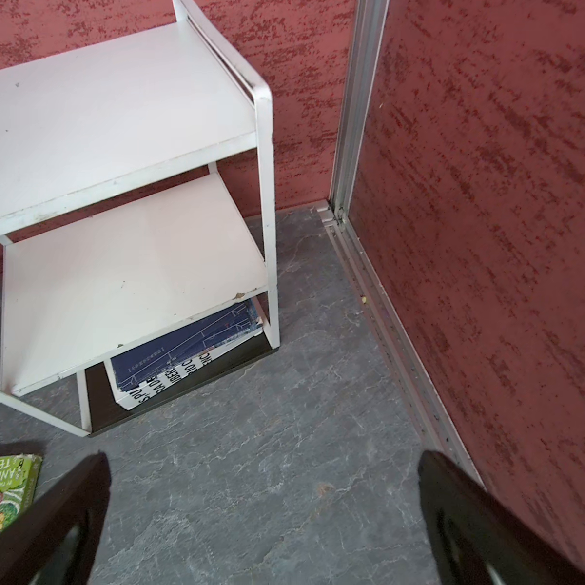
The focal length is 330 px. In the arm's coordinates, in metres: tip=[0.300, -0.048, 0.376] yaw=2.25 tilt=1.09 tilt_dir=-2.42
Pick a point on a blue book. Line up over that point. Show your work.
Blue book: pixel (186, 354)
Where the gripper would land: (284, 524)
Offset right in the picture ≈ -0.122 m
Offset up in the picture ≈ 0.173 m
Picture right, in the arm's axes = (cos(yaw), sin(yaw)) = (cos(2.25), sin(2.25)) = (-0.628, 0.778)
Picture up, in the arm's axes = (-sin(yaw), cos(yaw)) = (-0.778, -0.628)
Move = offset right × picture right + offset up × picture up = -0.122 × (-0.628, 0.778) + 0.173 × (-0.778, -0.628) = (-0.058, -0.204) m
Target = tip + move = (0.300, -0.048) + (-0.058, -0.204) = (0.242, -0.252) m
Distance to move = √((-0.058)² + (-0.204)²) = 0.212 m
Lined up before the move (within 0.02 m)? 0.212 ≥ 0.02, so no
